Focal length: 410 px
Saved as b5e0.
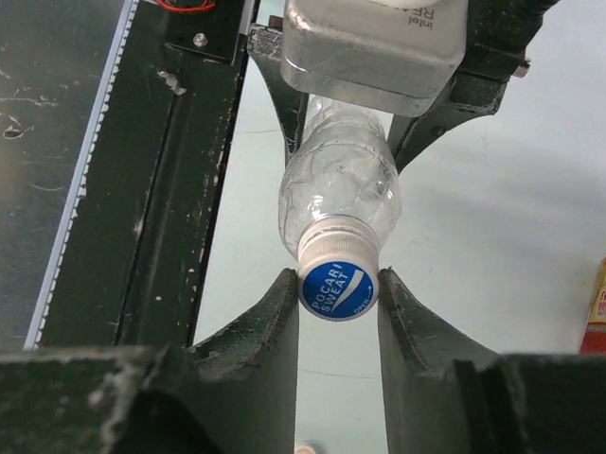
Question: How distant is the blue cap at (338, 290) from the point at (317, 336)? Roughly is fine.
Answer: Roughly 30 centimetres.

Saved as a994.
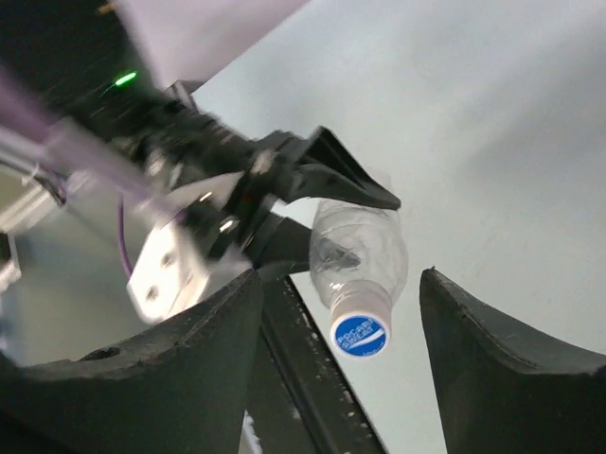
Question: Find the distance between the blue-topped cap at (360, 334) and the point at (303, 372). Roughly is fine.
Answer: I'd say 30 centimetres.

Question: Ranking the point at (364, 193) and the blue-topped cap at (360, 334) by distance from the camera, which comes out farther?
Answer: The farther one is the point at (364, 193).

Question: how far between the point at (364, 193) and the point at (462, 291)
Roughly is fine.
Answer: Close to 16 centimetres.

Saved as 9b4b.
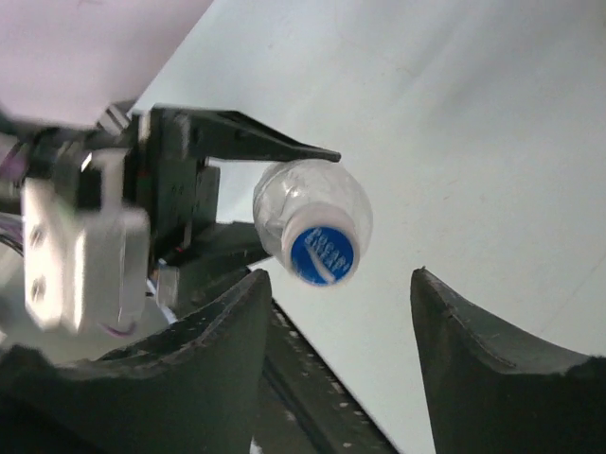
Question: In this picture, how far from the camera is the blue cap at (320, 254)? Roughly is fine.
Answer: Roughly 16 centimetres from the viewpoint.

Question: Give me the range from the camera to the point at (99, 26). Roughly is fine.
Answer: The point at (99, 26) sits about 66 centimetres away.

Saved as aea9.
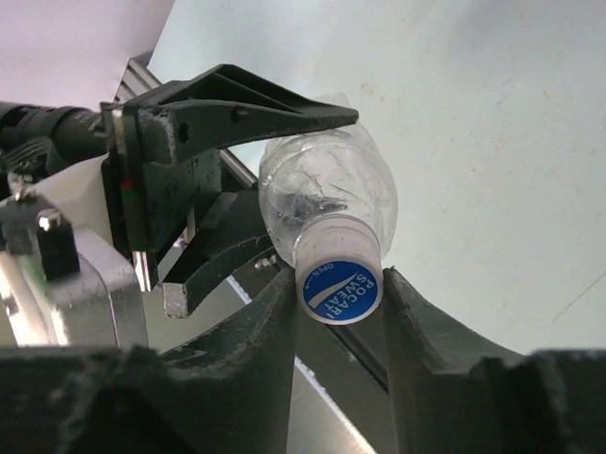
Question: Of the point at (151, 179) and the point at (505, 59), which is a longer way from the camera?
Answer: I'd go with the point at (505, 59).

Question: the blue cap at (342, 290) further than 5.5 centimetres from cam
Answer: yes

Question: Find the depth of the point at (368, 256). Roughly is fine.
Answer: I'd say 13 centimetres.

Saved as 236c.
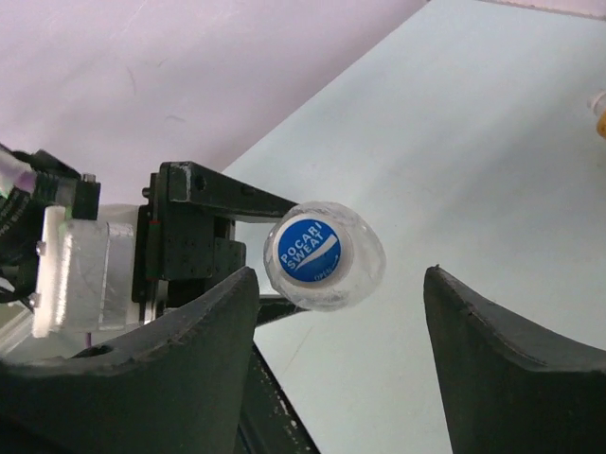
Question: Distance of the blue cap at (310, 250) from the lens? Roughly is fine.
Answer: I'd say 15 centimetres.

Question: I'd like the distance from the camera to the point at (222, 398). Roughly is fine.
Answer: The depth is 11 centimetres.

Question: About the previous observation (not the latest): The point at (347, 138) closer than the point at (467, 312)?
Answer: yes

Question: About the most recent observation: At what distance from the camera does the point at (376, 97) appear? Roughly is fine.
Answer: Estimated at 72 centimetres.

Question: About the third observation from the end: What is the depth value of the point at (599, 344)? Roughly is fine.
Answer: Roughly 33 centimetres from the viewpoint.

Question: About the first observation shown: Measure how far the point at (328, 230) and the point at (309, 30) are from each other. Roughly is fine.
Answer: Just about 7 centimetres.

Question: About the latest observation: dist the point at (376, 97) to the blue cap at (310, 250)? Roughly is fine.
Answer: I get 63 centimetres.

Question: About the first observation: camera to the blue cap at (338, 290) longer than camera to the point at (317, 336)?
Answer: no

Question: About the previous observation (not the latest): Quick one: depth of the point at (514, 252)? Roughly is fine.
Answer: It's about 34 centimetres away.

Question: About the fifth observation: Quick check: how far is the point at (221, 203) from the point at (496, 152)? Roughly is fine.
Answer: The distance is about 44 centimetres.

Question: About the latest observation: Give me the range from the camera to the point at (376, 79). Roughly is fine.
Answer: The point at (376, 79) sits about 75 centimetres away.

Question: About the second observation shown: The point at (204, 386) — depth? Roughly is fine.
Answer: It's about 9 centimetres away.

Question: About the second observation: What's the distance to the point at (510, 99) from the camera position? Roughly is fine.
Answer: Somewhere near 48 centimetres.

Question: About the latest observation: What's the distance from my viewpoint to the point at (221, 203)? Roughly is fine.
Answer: I'd estimate 23 centimetres.

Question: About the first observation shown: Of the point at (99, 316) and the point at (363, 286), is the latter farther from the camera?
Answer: no

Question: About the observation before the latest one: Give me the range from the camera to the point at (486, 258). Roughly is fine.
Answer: Around 35 centimetres.

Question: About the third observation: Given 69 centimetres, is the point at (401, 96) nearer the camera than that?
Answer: yes

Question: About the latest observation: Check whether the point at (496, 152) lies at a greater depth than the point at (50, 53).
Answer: no

